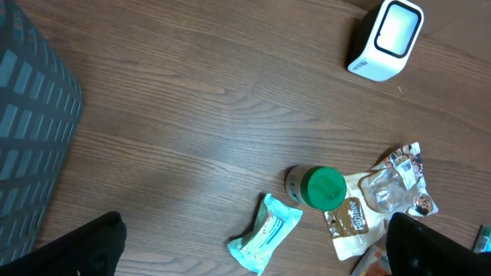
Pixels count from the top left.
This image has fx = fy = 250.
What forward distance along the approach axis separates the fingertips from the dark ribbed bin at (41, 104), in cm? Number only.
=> 17.0
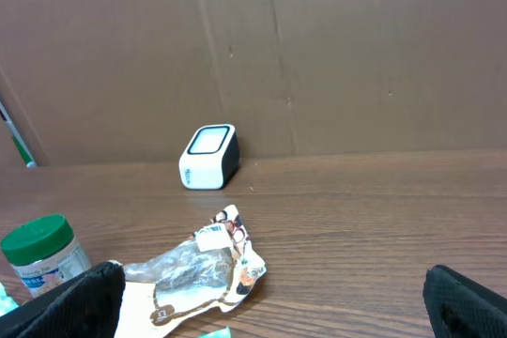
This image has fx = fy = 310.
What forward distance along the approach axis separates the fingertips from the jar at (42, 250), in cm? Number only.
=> 19.6
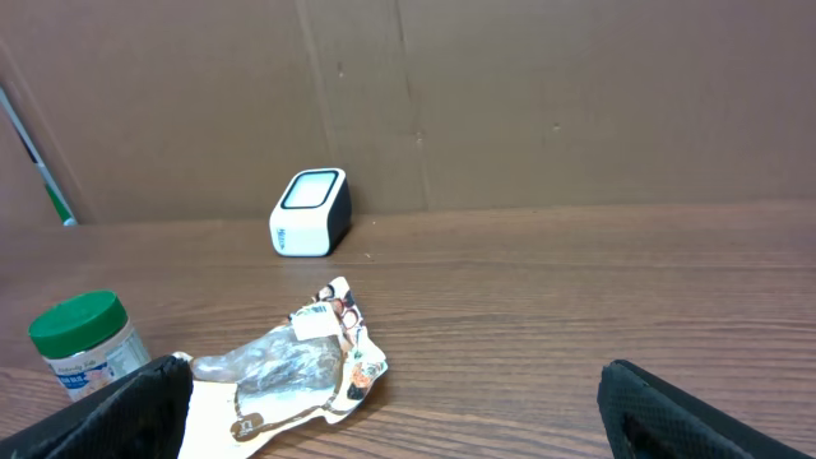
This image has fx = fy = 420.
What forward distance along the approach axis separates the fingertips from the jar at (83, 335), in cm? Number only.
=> 19.8
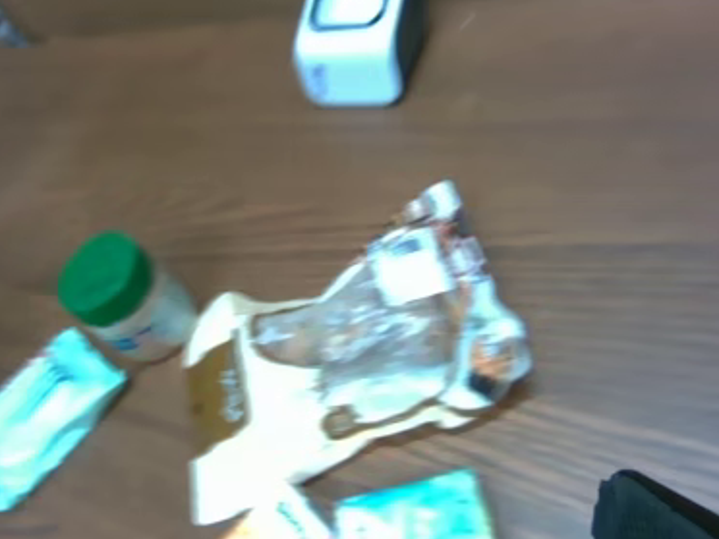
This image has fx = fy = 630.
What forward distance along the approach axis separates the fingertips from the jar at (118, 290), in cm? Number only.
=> 29.3
